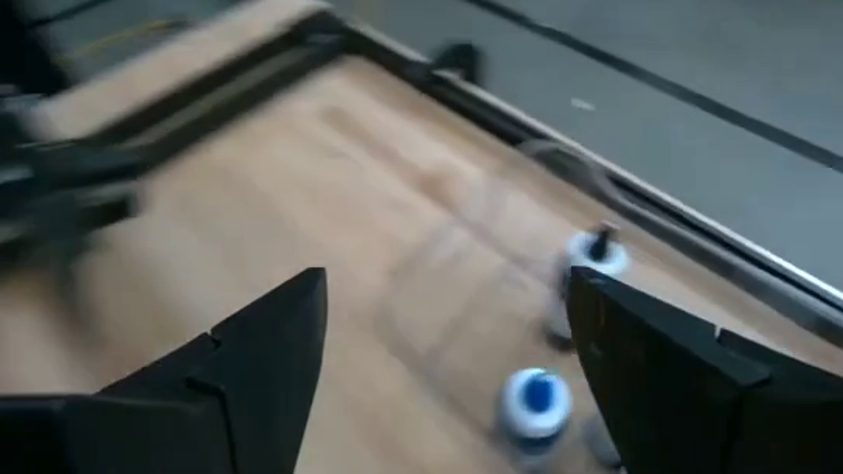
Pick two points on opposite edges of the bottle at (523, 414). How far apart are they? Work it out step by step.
Actual size ~ 3.5 cm
Endpoints: (499, 404), (562, 431)
Apparent size = sqrt((562 - 499)**2 + (431 - 404)**2) = 69 px
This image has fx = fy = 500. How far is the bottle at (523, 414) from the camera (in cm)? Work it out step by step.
Distance = focal length * actual size / apparent size = 500 * 3.5 / 69 = 25.4 cm
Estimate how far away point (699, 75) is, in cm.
187.0
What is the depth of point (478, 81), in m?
0.526
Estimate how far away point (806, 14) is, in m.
2.062
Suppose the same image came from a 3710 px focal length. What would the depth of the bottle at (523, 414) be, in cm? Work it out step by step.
Distance = focal length * actual size / apparent size = 3710 * 3.5 / 69 = 188.2 cm
